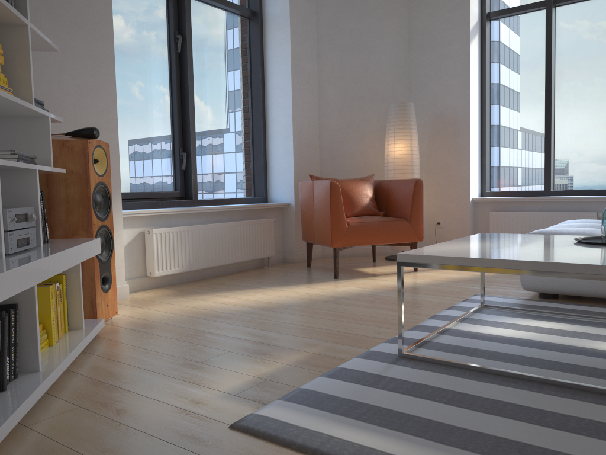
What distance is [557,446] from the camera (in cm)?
141

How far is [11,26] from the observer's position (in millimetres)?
2186

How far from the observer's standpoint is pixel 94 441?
153 centimetres

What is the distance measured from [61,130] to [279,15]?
2.69 m

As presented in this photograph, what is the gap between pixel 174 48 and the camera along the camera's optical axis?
445cm

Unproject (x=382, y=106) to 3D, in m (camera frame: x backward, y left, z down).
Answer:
(-5.56, -0.84, -1.28)

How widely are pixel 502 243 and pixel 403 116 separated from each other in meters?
2.89

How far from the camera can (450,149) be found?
5368 mm

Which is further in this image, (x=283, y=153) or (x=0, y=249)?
(x=283, y=153)

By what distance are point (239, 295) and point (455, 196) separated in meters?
2.76

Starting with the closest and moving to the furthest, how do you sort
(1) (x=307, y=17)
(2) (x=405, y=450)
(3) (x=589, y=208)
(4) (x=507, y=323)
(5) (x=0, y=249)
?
(2) (x=405, y=450), (5) (x=0, y=249), (4) (x=507, y=323), (3) (x=589, y=208), (1) (x=307, y=17)

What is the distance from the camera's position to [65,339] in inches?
91.7

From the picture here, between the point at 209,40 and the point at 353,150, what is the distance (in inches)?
71.2

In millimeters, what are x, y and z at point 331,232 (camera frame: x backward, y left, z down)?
(-4158, -227, 40)

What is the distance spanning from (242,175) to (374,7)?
224cm

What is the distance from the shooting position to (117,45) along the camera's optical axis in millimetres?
4064

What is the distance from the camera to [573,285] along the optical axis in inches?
122

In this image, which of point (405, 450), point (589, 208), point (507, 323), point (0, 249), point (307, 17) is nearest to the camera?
point (405, 450)

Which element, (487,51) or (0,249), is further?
(487,51)

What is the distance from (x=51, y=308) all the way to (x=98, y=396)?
0.56 metres

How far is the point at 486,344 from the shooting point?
91.7 inches

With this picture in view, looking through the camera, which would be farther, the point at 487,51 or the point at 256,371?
the point at 487,51

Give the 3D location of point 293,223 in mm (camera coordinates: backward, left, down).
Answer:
(-5187, 97, -38)
